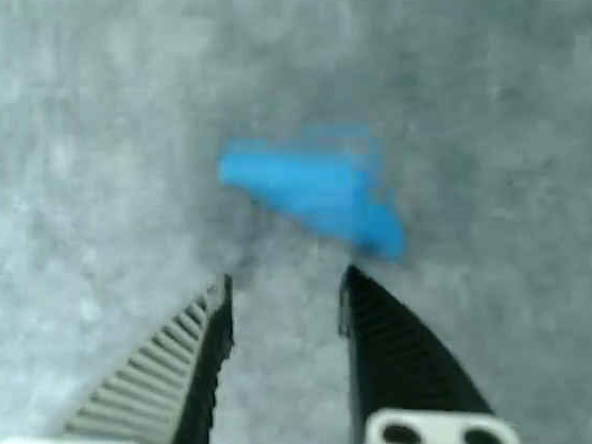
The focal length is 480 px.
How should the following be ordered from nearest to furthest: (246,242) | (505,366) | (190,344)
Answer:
(190,344) → (246,242) → (505,366)

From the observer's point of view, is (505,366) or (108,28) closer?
(108,28)

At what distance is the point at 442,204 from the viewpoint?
11.6 centimetres

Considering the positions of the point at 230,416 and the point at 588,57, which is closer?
the point at 588,57

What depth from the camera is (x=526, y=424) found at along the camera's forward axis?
0.15 metres

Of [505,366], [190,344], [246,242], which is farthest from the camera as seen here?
[505,366]

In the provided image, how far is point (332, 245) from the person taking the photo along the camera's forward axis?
0.391 ft

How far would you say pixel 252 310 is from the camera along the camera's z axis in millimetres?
127

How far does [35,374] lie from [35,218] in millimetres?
49

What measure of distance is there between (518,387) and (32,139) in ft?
0.48

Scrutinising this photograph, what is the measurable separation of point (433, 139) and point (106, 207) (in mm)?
77

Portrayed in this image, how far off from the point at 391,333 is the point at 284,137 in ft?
0.16

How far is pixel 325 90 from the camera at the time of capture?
104 mm

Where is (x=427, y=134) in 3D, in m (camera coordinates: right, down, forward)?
(0.030, -0.020, 0.109)

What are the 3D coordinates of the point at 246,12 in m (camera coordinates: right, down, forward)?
(-0.010, -0.043, 0.097)

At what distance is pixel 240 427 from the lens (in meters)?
0.14

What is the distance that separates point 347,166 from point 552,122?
4.6 cm

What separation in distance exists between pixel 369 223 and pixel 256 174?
3.0 cm

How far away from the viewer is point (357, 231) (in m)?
0.12

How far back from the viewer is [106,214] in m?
0.11

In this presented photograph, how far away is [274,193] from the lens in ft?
0.37

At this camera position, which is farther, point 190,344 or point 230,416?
point 230,416

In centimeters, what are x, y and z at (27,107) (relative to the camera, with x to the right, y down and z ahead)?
(-5.8, -2.5, 10.3)
